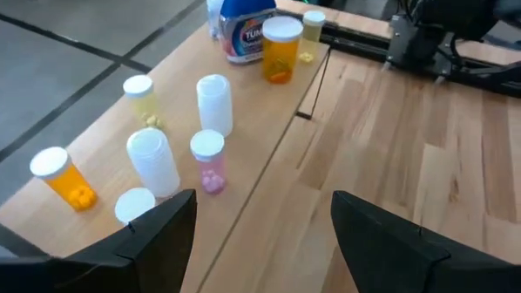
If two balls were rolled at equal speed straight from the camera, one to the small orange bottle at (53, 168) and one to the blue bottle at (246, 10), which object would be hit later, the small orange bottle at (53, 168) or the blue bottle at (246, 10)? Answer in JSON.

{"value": "the blue bottle"}

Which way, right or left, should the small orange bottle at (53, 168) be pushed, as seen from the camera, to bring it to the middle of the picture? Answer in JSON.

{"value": "right"}

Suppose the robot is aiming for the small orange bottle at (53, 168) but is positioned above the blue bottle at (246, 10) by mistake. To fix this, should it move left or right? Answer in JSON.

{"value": "left"}

